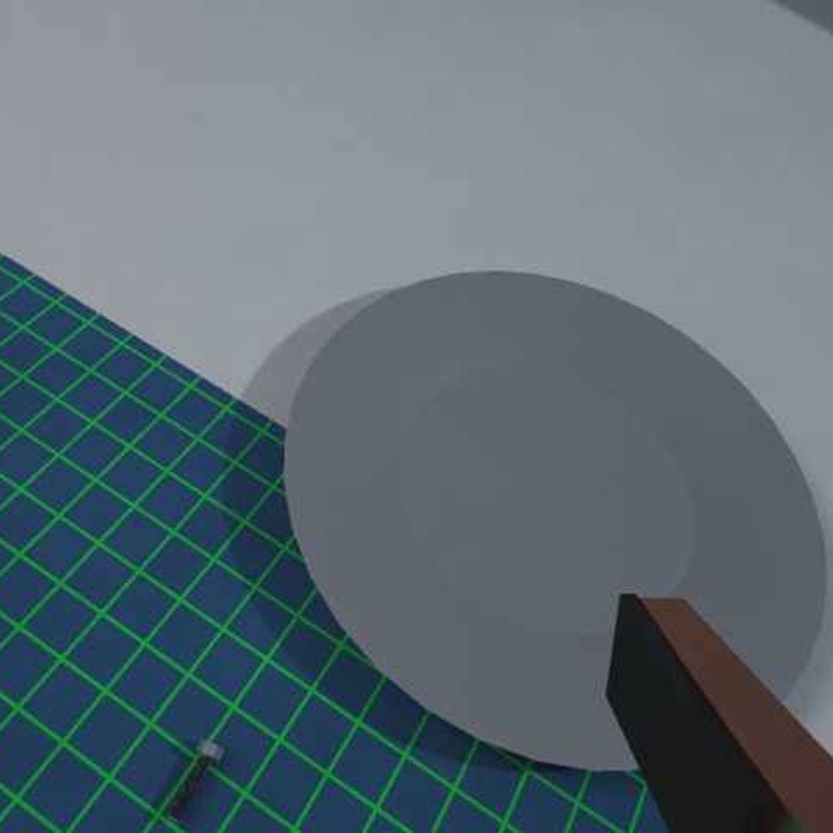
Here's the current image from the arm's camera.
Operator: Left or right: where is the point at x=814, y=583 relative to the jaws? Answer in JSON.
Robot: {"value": "right"}
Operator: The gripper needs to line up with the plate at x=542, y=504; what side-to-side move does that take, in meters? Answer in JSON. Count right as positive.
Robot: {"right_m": 0.075}
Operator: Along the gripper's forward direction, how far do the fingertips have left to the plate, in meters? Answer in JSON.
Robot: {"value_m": 0.150}
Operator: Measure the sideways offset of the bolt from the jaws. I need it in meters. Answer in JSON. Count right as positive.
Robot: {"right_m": -0.035}
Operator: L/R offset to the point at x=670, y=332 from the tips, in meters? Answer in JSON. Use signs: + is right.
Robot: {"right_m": 0.140}
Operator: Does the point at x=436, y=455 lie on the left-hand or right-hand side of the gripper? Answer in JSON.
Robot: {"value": "right"}
